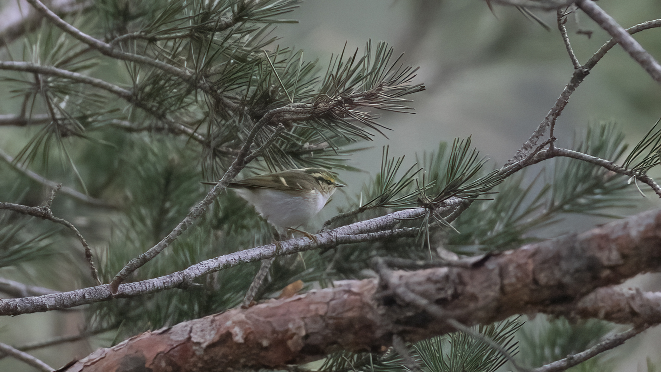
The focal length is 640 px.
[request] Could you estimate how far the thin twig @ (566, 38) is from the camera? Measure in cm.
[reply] 44.8 cm
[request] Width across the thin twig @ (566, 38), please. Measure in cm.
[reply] 0.4 cm
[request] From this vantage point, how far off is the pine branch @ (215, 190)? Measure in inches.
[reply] 17.5 in
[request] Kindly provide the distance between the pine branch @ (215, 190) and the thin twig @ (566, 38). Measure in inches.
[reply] 10.6 in
